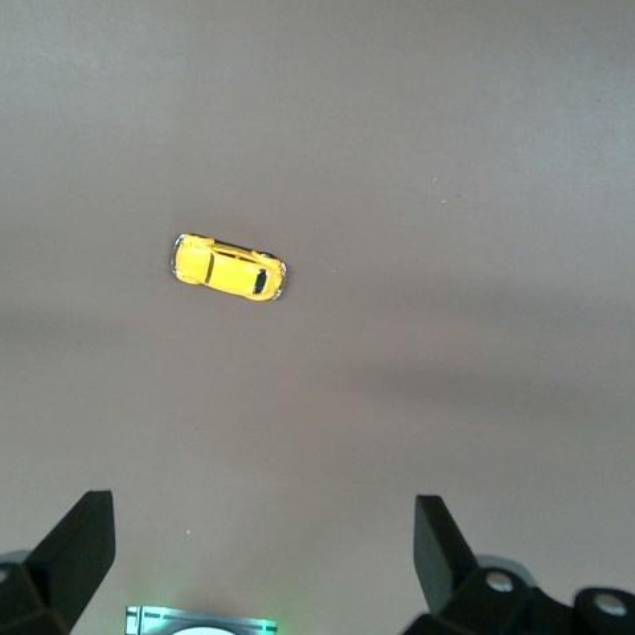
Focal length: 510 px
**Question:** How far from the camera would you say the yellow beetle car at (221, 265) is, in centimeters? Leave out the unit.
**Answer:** 48.1

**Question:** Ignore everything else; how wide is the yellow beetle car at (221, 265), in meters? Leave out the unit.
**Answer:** 0.048

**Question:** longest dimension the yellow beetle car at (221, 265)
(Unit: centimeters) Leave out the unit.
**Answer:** 11.1

